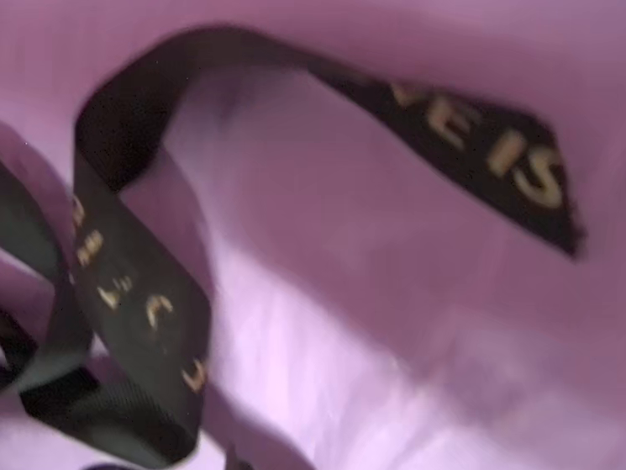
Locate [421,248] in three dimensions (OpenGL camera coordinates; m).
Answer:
(0.020, -0.002, -0.122)

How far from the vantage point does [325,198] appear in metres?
0.125

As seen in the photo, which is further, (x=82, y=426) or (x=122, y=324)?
(x=82, y=426)

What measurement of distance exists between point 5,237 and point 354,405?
97 millimetres

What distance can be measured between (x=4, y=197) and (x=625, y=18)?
13.6 cm

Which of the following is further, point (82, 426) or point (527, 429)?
point (82, 426)

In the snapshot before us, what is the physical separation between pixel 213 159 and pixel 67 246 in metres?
0.047

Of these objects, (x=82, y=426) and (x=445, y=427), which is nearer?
(x=445, y=427)

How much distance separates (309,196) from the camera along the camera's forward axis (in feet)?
0.412

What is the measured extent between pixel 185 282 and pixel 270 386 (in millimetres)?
33

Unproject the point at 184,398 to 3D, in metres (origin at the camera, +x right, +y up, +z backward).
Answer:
(-0.031, -0.036, -0.134)

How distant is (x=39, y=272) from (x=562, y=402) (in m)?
0.121

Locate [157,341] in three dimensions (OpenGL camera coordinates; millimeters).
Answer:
(-36, -23, -129)

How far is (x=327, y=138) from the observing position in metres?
0.121

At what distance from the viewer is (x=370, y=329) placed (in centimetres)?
13.0

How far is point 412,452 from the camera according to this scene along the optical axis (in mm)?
135

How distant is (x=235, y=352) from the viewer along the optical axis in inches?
5.73

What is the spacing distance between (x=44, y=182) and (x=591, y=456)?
0.433 ft

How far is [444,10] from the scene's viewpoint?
0.345 feet

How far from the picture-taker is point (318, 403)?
14.1 centimetres

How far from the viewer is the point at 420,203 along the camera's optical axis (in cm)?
11.9
